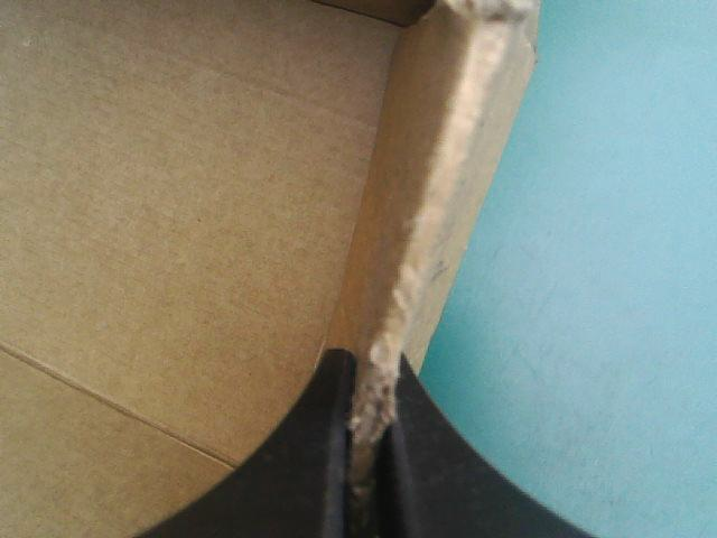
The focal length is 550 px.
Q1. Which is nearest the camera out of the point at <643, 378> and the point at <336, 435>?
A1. point at <336, 435>

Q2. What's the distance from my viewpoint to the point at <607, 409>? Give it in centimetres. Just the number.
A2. 36.3

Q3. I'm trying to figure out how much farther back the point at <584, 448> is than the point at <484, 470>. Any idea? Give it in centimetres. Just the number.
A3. 28.3

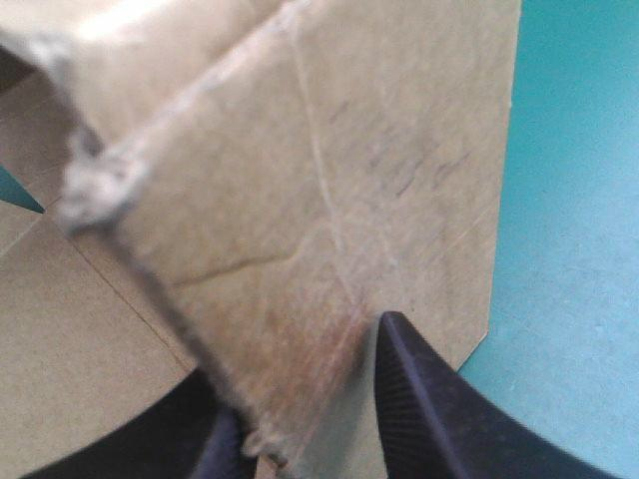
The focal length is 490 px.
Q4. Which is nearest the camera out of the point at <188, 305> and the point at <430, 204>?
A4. point at <188, 305>

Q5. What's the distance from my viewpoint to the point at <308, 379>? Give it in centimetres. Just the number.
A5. 9.9

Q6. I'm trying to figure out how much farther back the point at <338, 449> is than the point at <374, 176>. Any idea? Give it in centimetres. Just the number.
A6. 3.3

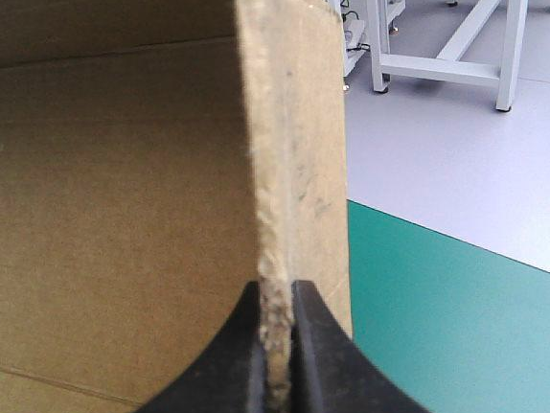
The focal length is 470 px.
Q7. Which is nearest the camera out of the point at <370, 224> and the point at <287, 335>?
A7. point at <287, 335>

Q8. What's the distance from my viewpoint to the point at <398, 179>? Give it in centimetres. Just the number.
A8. 217.2

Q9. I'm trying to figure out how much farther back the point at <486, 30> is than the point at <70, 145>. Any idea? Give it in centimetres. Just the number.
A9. 249.5

